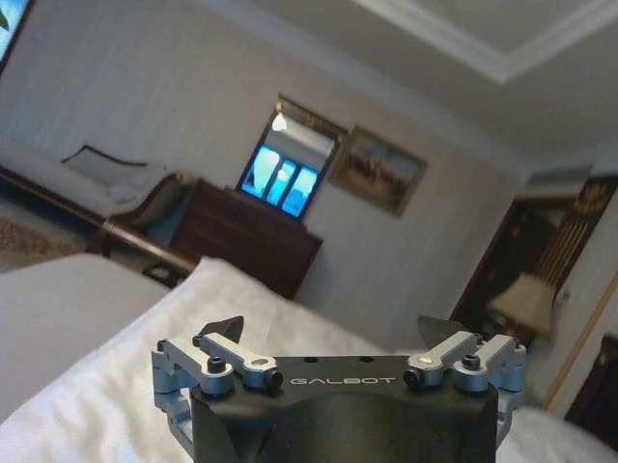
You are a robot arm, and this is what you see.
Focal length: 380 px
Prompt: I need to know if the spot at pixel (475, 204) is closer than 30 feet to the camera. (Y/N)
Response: Y

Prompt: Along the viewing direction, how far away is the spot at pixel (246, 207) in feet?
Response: about 10.4 feet

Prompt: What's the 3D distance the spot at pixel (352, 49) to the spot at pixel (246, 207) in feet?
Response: about 5.5 feet

